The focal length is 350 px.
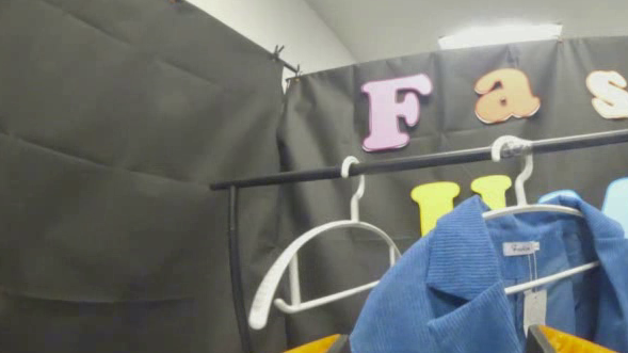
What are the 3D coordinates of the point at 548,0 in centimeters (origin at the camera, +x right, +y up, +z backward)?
(173.2, 164.0, -189.4)

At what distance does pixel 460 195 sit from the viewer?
98.1 centimetres

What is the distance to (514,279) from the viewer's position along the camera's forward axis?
1.072ft

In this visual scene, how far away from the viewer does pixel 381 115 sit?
1259 millimetres

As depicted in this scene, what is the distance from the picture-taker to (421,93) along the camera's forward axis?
120.7 cm

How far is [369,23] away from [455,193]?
99.58 inches

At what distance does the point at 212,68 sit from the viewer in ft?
4.057

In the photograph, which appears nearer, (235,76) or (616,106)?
(616,106)

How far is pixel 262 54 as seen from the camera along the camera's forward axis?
4.908 feet

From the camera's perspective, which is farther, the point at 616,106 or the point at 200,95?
the point at 200,95

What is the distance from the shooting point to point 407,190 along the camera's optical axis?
107.4 cm

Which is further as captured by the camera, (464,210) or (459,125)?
(459,125)

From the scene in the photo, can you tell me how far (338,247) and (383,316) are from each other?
2.781ft

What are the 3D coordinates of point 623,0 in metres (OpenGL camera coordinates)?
(2.214, 1.602, -1.459)

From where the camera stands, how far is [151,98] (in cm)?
99.2

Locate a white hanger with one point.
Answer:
(554, 277)

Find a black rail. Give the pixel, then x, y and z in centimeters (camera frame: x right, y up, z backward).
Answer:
(506, 151), at (22.6, 3.3, -35.5)

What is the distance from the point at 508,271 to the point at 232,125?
3.690 feet

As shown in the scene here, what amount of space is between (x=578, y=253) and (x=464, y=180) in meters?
0.672
